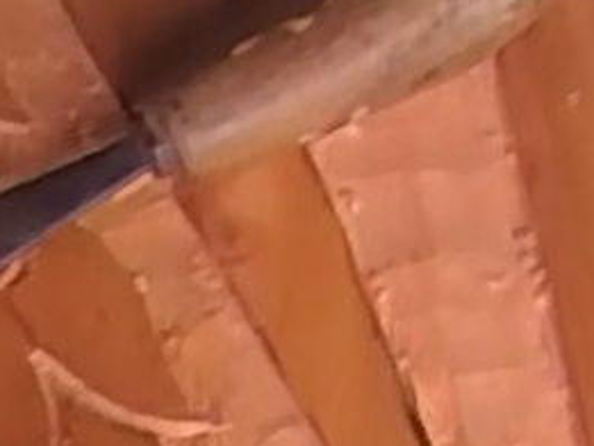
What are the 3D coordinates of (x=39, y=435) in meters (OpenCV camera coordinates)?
(-0.055, 0.045, 0.354)

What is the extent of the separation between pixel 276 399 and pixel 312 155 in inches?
2.55

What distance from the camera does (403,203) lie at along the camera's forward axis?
39.5 centimetres

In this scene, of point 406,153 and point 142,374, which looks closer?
point 142,374

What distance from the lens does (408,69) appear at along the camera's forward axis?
0.385 meters

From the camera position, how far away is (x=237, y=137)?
14.69 inches

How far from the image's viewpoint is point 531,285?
0.389 metres

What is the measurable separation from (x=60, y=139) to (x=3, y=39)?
0.111 ft

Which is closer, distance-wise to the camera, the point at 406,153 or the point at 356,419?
the point at 356,419

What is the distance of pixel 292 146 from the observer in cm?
39.1

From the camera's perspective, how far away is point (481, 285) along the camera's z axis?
39.0 centimetres

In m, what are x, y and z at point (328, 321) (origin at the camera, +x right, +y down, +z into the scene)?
(0.007, 0.022, 0.377)

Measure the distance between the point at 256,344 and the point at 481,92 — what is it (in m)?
0.092

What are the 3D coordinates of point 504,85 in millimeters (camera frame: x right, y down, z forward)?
(51, -34, 417)

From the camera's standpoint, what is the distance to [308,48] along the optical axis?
1.235 ft

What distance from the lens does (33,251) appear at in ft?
1.220

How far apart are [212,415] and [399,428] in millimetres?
41

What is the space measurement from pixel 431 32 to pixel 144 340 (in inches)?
3.78

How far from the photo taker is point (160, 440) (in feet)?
1.178

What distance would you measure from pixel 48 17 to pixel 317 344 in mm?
111
